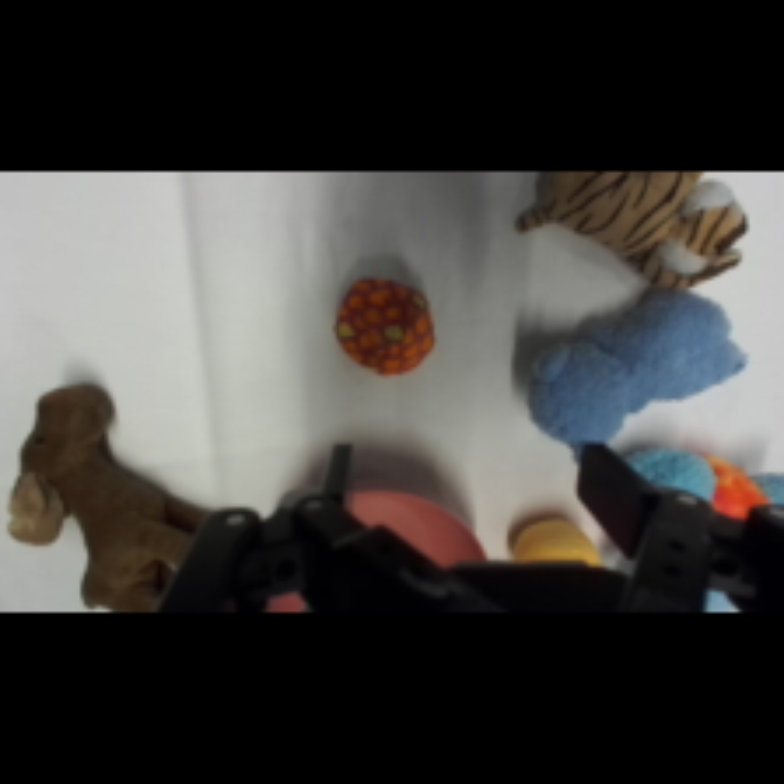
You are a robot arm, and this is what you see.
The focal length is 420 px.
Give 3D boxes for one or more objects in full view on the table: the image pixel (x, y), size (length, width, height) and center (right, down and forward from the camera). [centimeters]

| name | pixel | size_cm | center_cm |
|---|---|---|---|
| orange patterned ball | [386, 327] | [6.4, 5.9, 5.5] | [-0.4, -4.7, 30.0] |
| blue plush toy | [670, 344] | [14.5, 7.1, 7.3] | [16.3, -2.0, 30.3] |
| brown plush dog | [138, 533] | [17.2, 9.7, 5.7] | [-22.3, 8.9, 32.8] |

